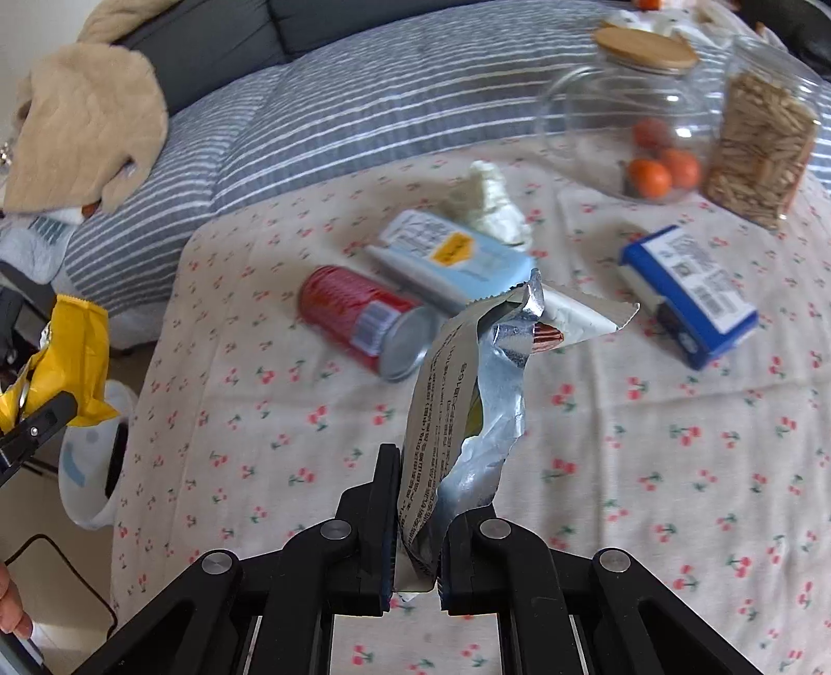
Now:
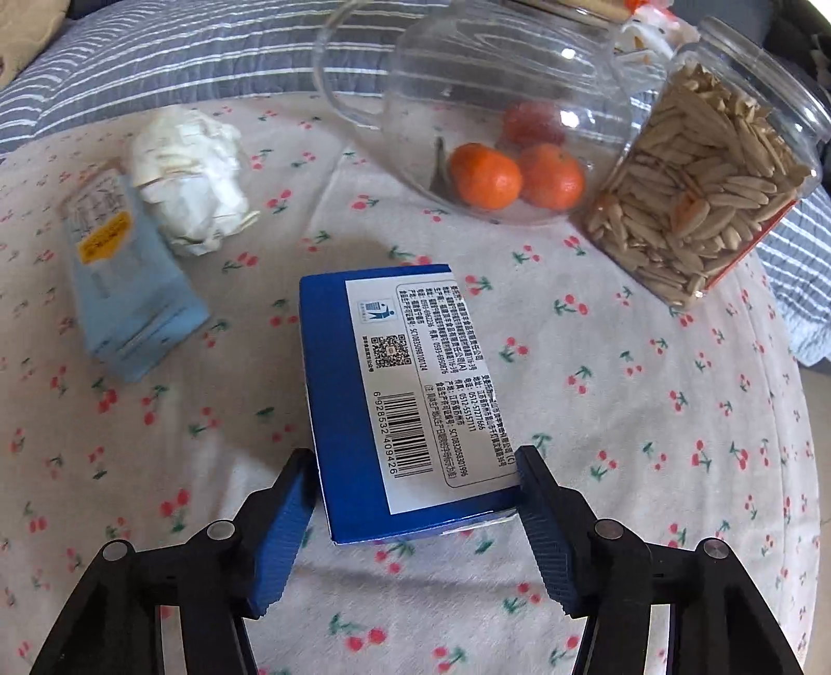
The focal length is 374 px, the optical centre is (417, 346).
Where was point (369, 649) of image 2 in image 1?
[693, 442]
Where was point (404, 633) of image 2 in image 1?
[708, 427]
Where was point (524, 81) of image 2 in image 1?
[656, 117]
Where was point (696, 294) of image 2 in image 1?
[781, 217]
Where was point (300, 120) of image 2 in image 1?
[509, 162]
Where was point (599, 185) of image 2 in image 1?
[707, 166]
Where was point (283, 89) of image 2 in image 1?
[472, 140]
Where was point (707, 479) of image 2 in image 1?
[822, 324]
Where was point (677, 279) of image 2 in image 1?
[768, 211]
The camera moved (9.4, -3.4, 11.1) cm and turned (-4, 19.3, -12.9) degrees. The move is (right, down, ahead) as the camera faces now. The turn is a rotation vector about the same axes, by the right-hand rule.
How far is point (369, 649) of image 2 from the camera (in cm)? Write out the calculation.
In image 1: (693, 442)
Lens distortion: too large to triangulate
Estimated depth ≈ 9.4 cm
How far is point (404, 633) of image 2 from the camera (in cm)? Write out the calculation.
In image 1: (708, 427)
Lens distortion: too large to triangulate
Estimated depth ≈ 9.8 cm
